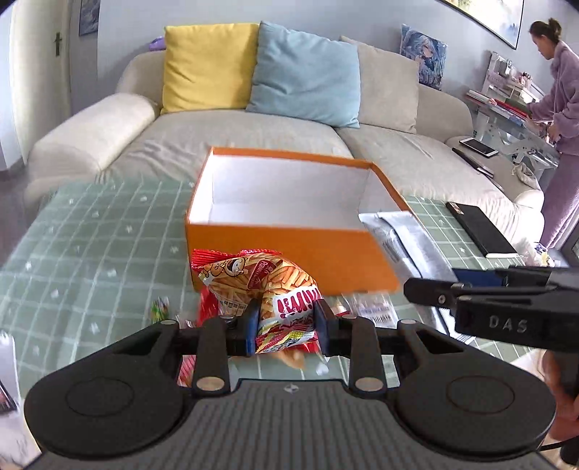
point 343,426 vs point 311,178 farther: Point 311,178
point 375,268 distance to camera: 13 inches
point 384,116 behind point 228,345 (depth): 37 inches
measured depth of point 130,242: 15 inches
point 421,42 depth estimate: 40 inches
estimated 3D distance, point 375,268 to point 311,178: 8 inches
